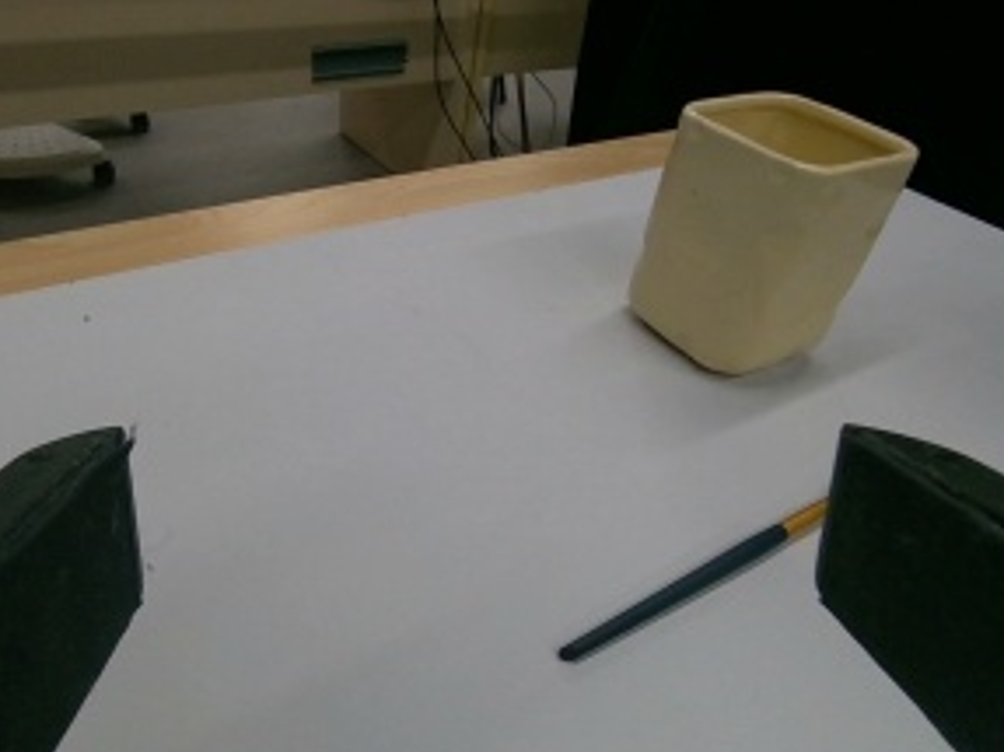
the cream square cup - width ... 0.098 metres
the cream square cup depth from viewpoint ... 0.303 metres
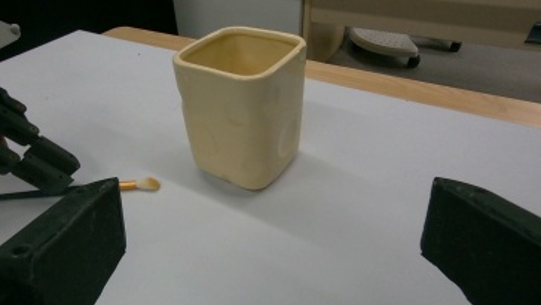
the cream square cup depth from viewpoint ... 0.213 metres
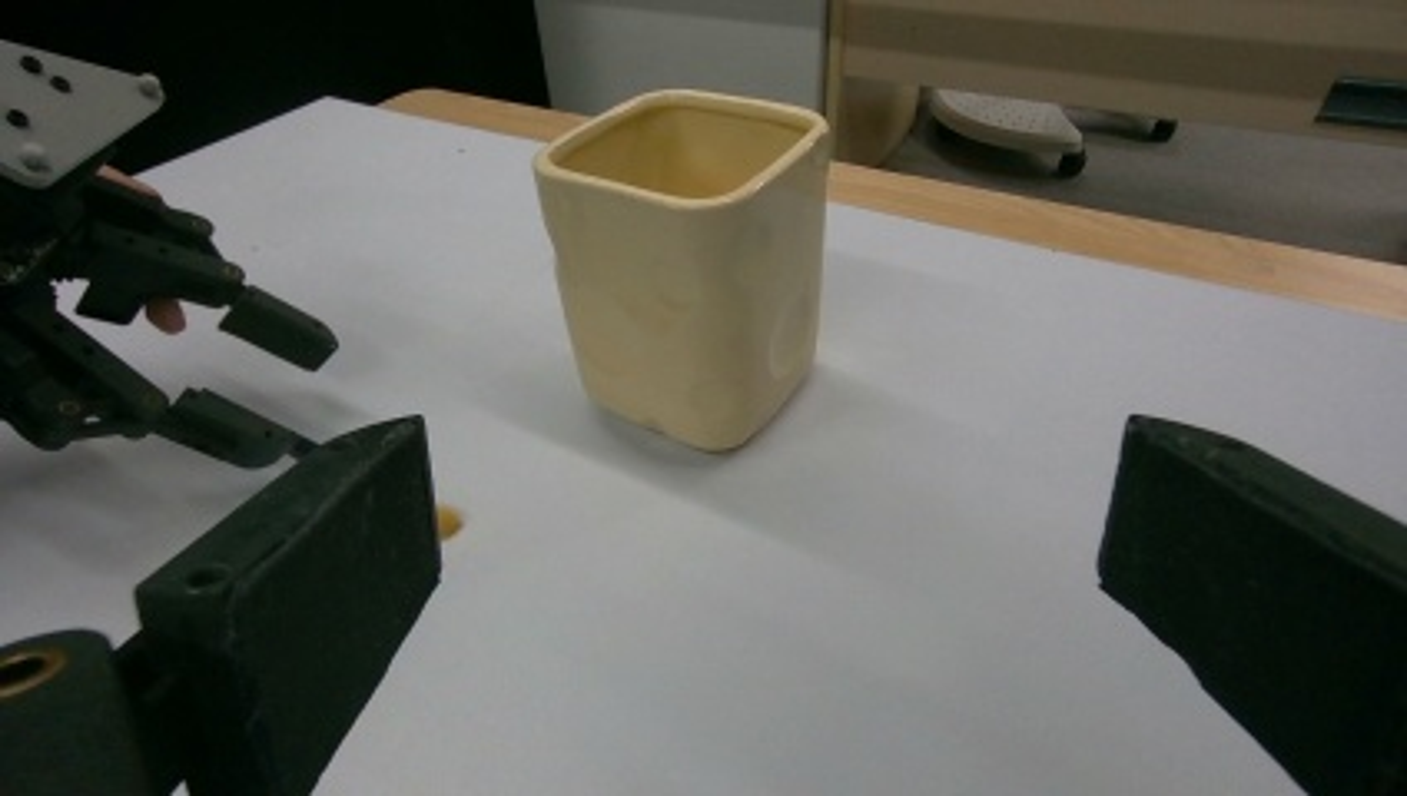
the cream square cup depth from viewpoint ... 0.210 metres
